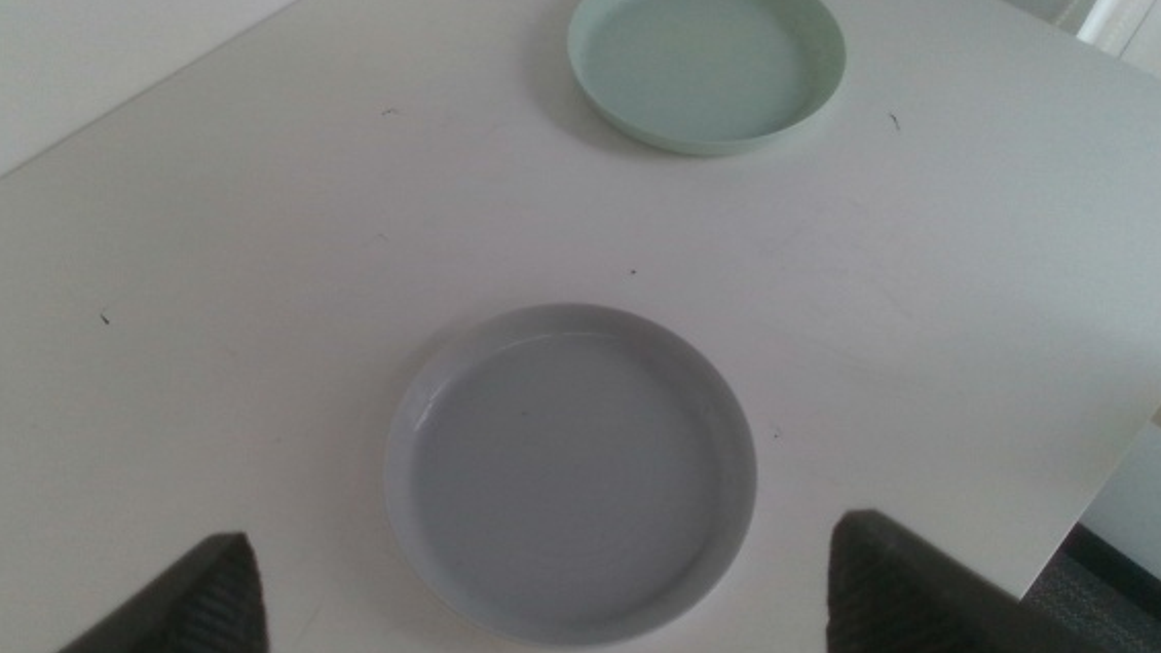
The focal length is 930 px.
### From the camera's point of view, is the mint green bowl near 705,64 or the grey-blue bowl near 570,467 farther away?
mint green bowl

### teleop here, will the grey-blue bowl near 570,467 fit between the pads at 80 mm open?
No.

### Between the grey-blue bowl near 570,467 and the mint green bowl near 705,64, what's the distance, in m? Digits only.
0.353

